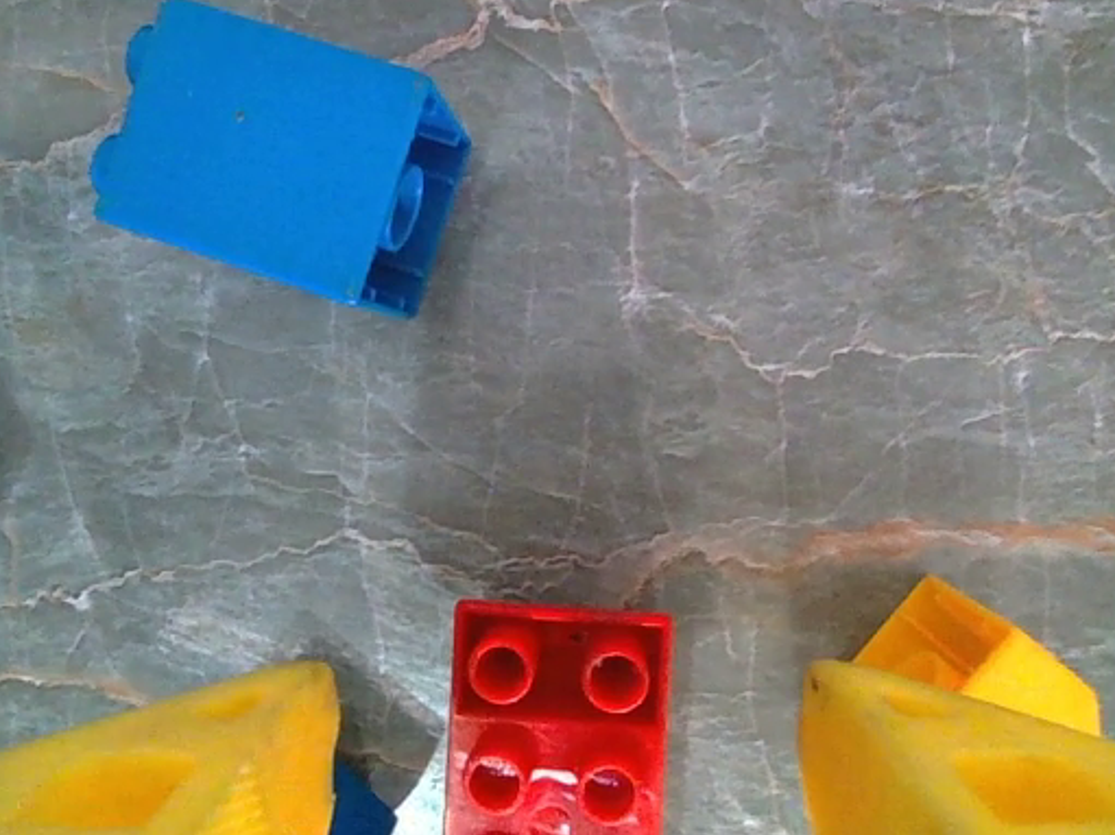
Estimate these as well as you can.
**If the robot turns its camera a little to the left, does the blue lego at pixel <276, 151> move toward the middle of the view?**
yes

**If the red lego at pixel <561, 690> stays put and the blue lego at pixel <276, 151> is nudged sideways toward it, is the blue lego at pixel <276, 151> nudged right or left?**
right

